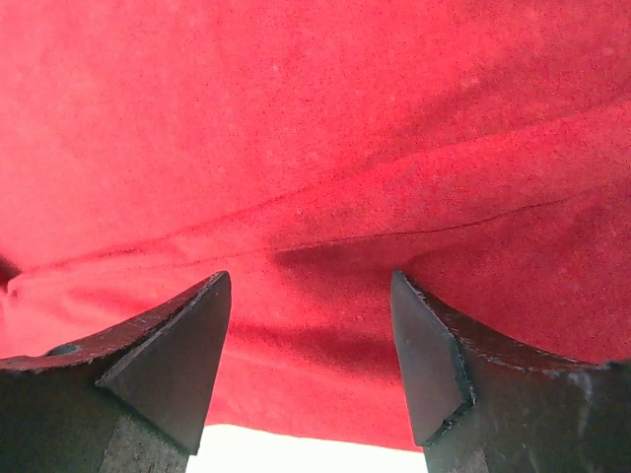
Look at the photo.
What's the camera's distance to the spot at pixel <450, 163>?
The camera is 12.5 centimeters from the spot at pixel <450, 163>.
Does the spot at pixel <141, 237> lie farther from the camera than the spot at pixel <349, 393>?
Yes.
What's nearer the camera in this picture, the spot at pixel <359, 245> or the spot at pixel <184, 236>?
Going with the spot at pixel <359, 245>.
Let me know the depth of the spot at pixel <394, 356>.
It's 15.8 centimeters away.
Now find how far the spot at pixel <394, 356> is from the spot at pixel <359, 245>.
Around 4.8 centimeters.
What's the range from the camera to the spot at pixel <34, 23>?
About 19.5 centimeters.
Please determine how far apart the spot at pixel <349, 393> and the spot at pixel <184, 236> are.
Approximately 10.9 centimeters.
